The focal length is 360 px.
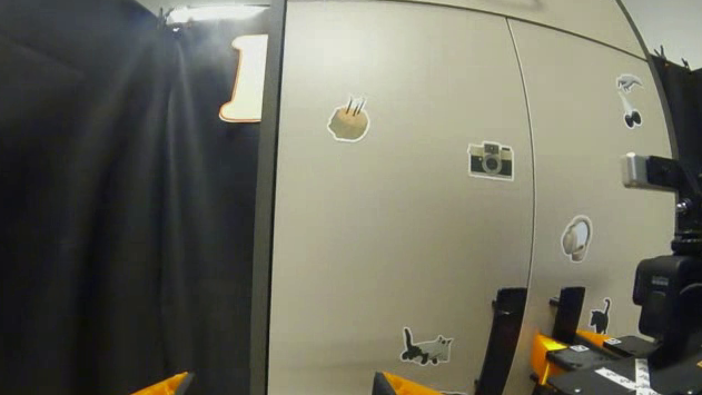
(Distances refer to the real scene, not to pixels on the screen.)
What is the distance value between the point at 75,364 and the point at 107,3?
1111 millimetres

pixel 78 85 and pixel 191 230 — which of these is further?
pixel 191 230

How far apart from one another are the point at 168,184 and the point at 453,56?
91.0 cm

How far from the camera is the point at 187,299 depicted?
0.925m

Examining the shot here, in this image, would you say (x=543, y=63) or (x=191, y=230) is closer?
(x=543, y=63)

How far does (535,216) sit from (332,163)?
0.681 feet

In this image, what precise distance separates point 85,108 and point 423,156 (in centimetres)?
82.0

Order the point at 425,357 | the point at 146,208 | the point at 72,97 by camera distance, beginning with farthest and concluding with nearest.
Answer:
1. the point at 146,208
2. the point at 72,97
3. the point at 425,357

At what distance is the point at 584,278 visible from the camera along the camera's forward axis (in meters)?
0.312

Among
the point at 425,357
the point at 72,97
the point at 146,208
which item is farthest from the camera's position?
the point at 146,208

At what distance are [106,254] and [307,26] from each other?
0.807m

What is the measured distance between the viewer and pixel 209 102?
1.002 meters

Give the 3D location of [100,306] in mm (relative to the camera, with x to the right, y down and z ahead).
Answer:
(-633, 315, 706)

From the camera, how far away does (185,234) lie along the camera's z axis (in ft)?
3.125

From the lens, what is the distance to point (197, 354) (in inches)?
35.72

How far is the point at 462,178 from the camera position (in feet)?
1.056

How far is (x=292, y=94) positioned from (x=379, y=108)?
0.280 ft

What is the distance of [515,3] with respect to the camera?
1.114 ft

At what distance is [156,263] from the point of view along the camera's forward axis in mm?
927

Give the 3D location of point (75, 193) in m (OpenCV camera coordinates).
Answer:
(-0.648, -0.025, 0.661)

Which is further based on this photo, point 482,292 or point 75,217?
point 75,217

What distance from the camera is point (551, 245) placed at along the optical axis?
0.316 m

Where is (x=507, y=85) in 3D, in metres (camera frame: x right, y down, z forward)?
(0.167, -0.132, 0.330)
